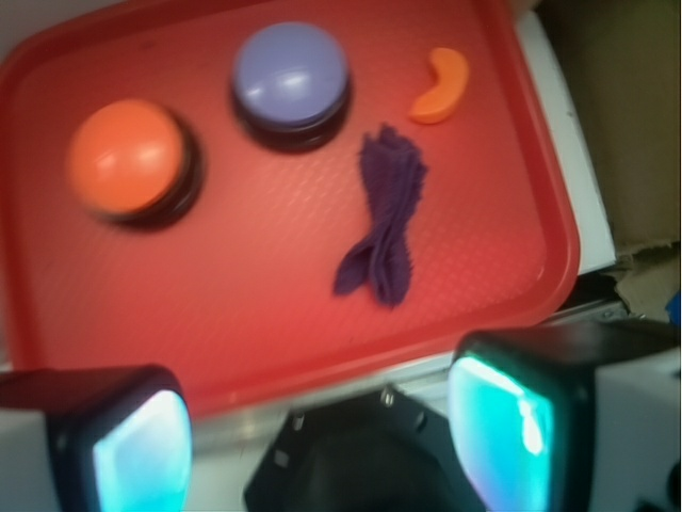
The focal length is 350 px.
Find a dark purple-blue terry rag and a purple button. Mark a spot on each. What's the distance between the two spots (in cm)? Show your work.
Dark purple-blue terry rag: pixel (386, 219), depth ≈ 24.5 cm
Purple button: pixel (290, 78), depth ≈ 21.7 cm
Gap in the image plane ≈ 10.7 cm
Depth gap = 24.5 − 21.7 = 2.8 cm
Total distance = √(gap in the image plane² + depth gap²) = √(10.7² + 2.8²) = 11.1 cm
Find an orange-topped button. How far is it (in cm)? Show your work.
Position in the image: (126, 159)
Edge pixels: (76, 192), (175, 122)
Size in pixels = √((175 − 76)² + (192 − 122)²) = 121 px
Actual size ≈ 7.8 cm
Depth = focal length × actual size / size in pixels = 350 × 7.8 / 121 = 22.6 cm
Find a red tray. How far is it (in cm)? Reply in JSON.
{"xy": [214, 332], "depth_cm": 24.5}
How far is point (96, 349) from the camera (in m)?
0.240
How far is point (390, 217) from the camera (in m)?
0.246
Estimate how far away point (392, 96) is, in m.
0.261
